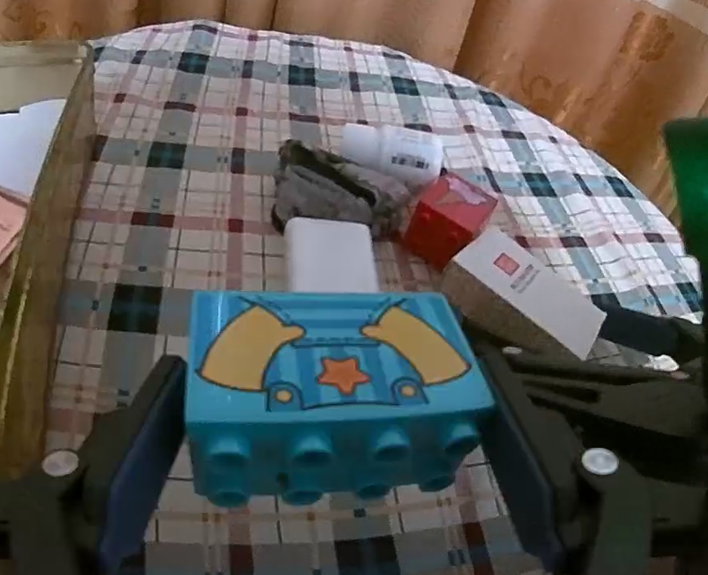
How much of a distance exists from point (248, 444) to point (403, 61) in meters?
0.38

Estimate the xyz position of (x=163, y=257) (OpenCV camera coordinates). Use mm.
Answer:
(-86, -13, 214)

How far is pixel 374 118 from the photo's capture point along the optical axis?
1.093 ft

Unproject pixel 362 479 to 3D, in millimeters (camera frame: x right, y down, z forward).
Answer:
(2, 42, 104)

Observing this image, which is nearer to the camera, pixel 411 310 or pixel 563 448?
pixel 563 448

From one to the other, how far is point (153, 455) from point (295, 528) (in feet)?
0.28

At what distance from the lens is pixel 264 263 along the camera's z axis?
8.91 inches

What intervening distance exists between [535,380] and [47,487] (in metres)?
0.13

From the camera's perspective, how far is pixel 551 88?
590 mm

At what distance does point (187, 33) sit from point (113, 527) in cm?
37.2

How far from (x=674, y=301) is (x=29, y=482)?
332mm

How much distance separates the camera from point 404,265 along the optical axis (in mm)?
249

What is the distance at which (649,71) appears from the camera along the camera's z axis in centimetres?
58.9

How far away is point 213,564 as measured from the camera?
138mm

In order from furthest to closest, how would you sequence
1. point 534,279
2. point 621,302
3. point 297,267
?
point 621,302
point 534,279
point 297,267

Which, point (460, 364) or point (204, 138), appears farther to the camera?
point (204, 138)

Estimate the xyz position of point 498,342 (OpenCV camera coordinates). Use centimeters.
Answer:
(6.5, 2.6, 21.7)

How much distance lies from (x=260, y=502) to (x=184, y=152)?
0.20 metres

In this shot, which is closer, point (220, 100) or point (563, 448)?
point (563, 448)

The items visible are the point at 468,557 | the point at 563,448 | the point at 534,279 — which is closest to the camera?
the point at 563,448

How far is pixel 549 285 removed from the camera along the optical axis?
22.6cm

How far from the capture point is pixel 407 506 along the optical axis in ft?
0.55

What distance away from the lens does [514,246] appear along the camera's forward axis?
0.776ft
